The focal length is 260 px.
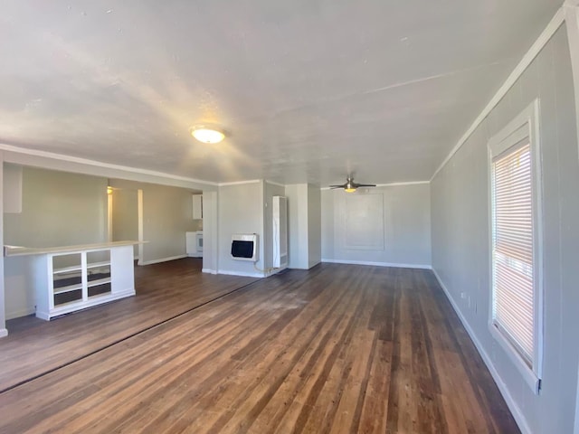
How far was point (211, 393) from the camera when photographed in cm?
205

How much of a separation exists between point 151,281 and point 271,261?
2.71 m

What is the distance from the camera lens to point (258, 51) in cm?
137

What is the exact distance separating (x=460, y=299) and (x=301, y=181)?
409 cm

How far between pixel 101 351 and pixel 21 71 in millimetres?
2556

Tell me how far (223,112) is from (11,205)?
366cm

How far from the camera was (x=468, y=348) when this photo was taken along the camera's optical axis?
2.68 metres

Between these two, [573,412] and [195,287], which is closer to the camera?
[573,412]

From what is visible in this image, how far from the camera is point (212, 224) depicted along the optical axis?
655cm

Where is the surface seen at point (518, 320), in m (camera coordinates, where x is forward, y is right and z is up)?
(1.71, 1.50, -0.68)

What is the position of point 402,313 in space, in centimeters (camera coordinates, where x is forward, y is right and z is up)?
(373, 162, -138)

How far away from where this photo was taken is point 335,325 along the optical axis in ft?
10.9

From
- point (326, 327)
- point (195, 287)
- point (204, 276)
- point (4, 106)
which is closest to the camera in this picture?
point (4, 106)

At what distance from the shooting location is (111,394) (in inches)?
79.6

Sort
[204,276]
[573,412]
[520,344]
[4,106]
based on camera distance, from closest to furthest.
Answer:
[573,412] → [520,344] → [4,106] → [204,276]

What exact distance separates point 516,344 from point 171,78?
285 centimetres

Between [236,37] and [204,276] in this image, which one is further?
[204,276]

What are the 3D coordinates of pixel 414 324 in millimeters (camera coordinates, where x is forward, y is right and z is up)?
(3348, 1613, -1380)

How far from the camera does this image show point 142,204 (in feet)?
26.2

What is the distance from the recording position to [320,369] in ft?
7.75

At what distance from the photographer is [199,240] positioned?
30.5ft

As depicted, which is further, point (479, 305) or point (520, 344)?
point (479, 305)

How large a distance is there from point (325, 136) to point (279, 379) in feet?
7.91
